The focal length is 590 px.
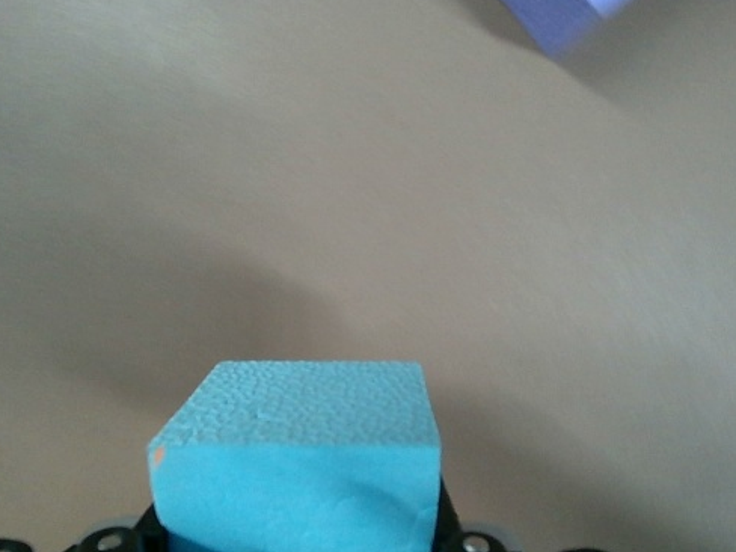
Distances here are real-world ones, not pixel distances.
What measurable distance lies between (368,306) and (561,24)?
12.9 centimetres

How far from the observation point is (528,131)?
0.242 meters

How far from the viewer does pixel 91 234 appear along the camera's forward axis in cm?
25.1

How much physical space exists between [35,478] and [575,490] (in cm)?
24.7

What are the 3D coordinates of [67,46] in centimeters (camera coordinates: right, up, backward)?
(-12.7, 9.7, -24.2)

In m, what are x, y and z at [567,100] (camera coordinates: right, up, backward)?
(0.081, 0.071, -0.240)

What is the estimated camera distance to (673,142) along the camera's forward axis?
0.790ft

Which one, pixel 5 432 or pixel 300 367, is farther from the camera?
pixel 5 432

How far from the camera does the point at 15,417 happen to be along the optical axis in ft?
0.855

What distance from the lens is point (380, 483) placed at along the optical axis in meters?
0.112

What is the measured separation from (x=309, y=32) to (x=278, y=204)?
0.234 ft

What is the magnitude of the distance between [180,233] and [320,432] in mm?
157

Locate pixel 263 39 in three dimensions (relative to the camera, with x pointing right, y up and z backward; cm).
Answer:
(-4.3, 9.7, -24.0)

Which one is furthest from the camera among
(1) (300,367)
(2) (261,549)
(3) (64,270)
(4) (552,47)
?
(3) (64,270)

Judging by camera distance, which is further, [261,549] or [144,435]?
[144,435]

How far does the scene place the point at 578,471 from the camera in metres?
0.258

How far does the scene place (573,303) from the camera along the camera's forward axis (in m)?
0.250

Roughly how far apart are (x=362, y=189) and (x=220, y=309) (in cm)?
8.0

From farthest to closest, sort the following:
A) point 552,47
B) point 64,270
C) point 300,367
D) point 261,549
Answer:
1. point 64,270
2. point 552,47
3. point 300,367
4. point 261,549

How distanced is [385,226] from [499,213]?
0.048m

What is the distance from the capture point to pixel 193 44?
24.1 cm

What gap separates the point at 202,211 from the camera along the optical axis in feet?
0.814
